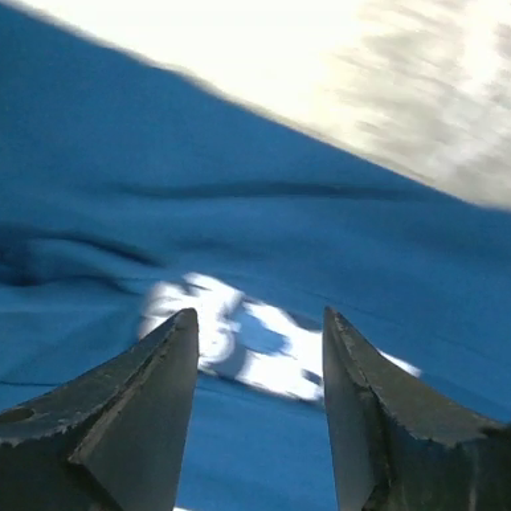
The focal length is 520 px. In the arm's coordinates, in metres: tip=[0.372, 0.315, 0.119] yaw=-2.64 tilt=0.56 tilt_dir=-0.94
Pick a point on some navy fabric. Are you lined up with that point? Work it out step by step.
Navy fabric: at (58, 176)
Spot straight below the gripper: (284, 233)
Offset right in the picture ≈ -0.102 m
Offset up in the picture ≈ 0.025 m
Picture right, in the arm's axes = (cos(yaw), sin(yaw)) = (cos(-2.64), sin(-2.64)) = (-0.877, -0.481)
Picture up, in the arm's axes = (-sin(yaw), cos(yaw)) = (0.481, -0.877)
Move = offset right × picture right + offset up × picture up = -0.102 × (-0.877, -0.481) + 0.025 × (0.481, -0.877) = (0.101, 0.027) m
Goal = tip + move = (0.372, 0.315) + (0.101, 0.027) = (0.473, 0.342) m
Length of the move = √(0.101² + 0.027²) = 0.105 m
Lined up (within 0.02 m)? 0.105 ≥ 0.02, so no
